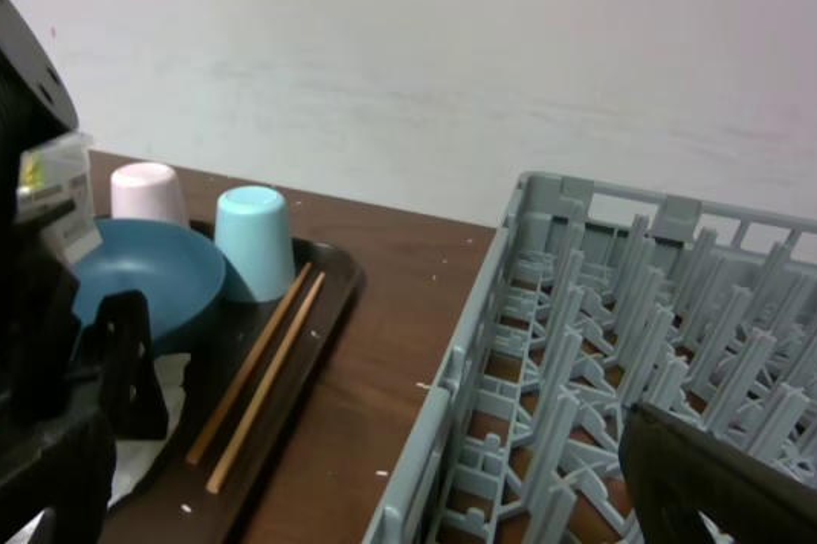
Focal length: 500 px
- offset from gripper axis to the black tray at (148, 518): left: 5 in, down: 6 in
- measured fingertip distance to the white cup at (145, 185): 16 in
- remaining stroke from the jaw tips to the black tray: 4 in
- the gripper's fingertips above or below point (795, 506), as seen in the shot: above
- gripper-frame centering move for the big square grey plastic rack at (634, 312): right: 8 in, down: 4 in
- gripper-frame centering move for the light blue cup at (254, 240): left: 4 in, down: 3 in
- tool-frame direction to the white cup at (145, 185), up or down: down
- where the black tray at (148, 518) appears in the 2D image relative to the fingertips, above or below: below
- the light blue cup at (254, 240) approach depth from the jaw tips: 12 in
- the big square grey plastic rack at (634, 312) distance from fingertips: 13 in
